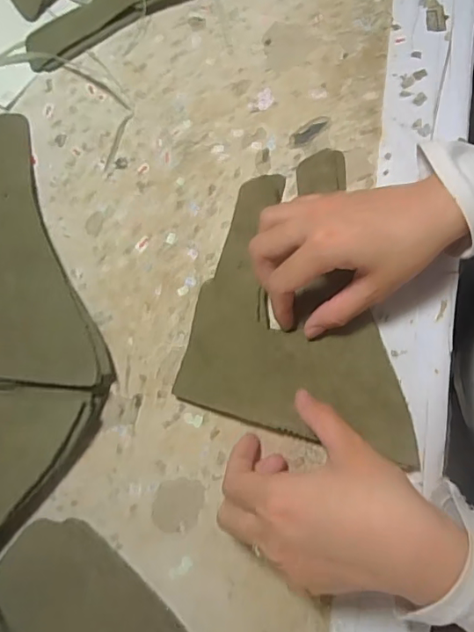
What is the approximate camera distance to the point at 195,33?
402mm

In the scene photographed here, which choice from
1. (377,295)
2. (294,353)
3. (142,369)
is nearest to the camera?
(377,295)

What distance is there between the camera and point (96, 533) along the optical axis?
1.210 feet

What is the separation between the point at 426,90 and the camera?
34.5cm

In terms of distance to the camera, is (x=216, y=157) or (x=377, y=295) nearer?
(x=377, y=295)

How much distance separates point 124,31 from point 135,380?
0.268 m

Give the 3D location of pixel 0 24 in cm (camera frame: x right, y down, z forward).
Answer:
(-17.7, -23.3, 44.5)

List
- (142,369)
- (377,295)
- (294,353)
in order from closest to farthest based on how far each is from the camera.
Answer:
(377,295) < (294,353) < (142,369)

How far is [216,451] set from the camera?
35.5cm

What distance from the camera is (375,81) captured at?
35.6 centimetres

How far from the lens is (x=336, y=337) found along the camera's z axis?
333 mm

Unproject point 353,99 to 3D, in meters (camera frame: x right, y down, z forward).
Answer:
(0.086, -0.161, 0.360)

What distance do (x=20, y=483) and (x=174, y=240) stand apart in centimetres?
17.3

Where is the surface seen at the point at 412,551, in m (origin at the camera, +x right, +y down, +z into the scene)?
(0.086, 0.112, 0.248)

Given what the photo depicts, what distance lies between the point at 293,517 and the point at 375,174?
0.224 m

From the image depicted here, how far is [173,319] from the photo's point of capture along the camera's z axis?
1.233ft

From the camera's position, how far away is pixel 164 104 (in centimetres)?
40.1

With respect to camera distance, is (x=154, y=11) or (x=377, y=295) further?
(x=154, y=11)

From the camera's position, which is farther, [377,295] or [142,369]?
[142,369]

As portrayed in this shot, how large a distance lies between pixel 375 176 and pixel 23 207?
247 millimetres

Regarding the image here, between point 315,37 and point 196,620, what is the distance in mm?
398

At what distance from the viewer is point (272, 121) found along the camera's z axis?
37.6cm

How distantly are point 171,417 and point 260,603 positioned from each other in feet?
0.406
